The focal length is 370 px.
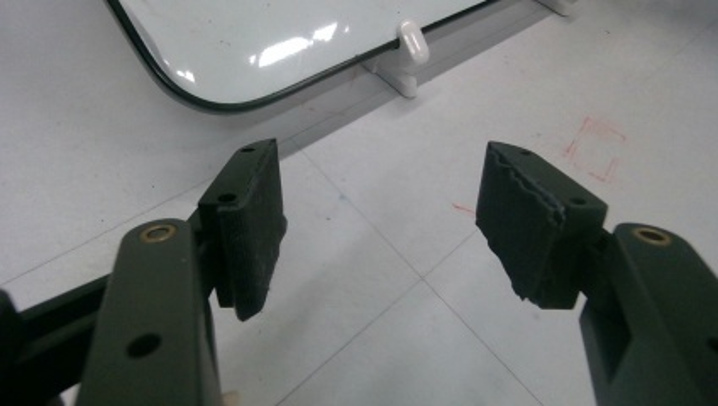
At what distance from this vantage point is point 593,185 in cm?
19.2

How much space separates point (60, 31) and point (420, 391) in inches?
10.28

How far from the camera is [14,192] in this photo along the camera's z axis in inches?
5.88

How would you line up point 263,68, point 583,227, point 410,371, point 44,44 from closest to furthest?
point 583,227
point 410,371
point 263,68
point 44,44

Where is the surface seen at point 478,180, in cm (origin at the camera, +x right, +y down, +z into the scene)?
(6.0, -1.2, 18.4)

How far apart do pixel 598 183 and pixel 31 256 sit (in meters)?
0.26

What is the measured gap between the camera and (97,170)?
16.0 cm

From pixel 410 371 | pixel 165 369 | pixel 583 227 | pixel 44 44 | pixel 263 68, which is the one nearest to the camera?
pixel 165 369

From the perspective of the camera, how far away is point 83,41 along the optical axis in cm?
20.3

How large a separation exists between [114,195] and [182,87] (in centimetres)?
5.8

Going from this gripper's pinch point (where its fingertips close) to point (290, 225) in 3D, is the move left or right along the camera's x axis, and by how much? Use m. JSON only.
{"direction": "left", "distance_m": 0.034}

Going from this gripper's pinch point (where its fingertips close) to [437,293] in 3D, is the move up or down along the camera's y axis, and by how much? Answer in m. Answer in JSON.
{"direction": "down", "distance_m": 0.041}

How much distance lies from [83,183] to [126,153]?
0.02 meters

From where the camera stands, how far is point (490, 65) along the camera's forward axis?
23.7cm

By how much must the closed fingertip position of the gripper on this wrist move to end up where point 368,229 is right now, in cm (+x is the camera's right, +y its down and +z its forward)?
(-0.1, 1.6, 5.3)

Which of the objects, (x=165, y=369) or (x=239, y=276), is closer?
(x=165, y=369)

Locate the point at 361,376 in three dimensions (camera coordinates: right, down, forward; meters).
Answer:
(0.001, 0.060, 0.128)

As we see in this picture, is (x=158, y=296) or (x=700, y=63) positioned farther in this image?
(x=700, y=63)

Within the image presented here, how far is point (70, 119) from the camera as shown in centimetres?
17.3

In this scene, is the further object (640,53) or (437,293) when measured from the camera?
(640,53)

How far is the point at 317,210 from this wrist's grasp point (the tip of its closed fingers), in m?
0.06

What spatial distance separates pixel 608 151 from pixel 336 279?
0.17 m

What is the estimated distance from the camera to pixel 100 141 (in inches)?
6.63

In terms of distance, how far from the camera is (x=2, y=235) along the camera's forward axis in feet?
0.46

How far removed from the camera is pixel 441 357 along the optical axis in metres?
0.14

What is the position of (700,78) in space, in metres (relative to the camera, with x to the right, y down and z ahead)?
(0.243, -0.089, 0.261)

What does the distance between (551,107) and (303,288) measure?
7.23 inches
